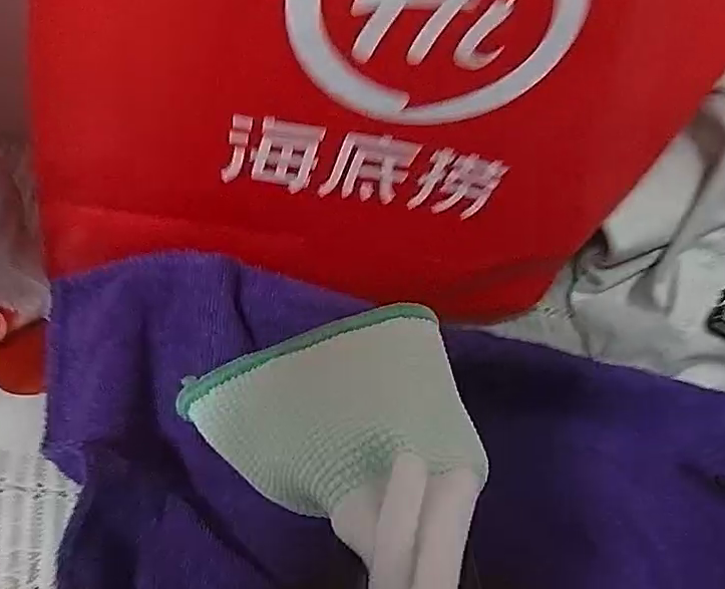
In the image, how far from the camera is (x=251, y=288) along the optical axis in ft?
0.729

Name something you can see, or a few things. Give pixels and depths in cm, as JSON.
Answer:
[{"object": "white glove", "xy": [399, 480], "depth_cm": 10.3}, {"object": "purple towel", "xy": [610, 530], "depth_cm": 25.3}]

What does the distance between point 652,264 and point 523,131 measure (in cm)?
13.1

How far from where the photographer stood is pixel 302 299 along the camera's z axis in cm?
23.1

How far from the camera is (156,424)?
0.196 m

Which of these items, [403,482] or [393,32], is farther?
[393,32]

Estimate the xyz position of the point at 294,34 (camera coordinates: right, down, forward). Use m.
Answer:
(-0.019, -0.073, 0.161)

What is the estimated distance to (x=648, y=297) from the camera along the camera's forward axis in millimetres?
288

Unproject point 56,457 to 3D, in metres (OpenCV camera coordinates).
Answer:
(-0.091, 0.045, 0.161)

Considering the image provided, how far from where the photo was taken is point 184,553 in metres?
0.181

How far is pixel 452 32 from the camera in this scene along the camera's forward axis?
16.6 cm

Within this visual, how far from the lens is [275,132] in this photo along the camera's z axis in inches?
7.44

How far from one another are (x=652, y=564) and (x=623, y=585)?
2.4cm

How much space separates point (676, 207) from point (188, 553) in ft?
0.846

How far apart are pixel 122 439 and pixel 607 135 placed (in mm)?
193

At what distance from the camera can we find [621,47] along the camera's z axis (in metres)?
0.174

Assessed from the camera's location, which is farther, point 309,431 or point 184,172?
point 184,172

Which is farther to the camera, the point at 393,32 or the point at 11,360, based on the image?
the point at 11,360
